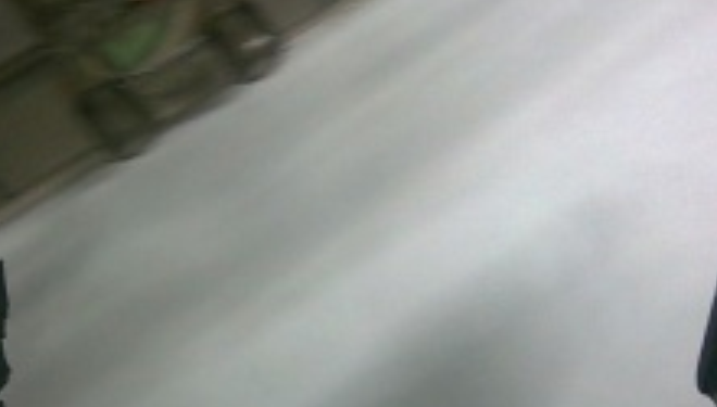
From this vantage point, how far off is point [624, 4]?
15.5 centimetres
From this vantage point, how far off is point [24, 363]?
11.6 centimetres
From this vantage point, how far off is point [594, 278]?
13.4 centimetres
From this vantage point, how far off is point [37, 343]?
11.7 centimetres
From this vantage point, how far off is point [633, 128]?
14.6 centimetres
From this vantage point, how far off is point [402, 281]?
12.9 centimetres
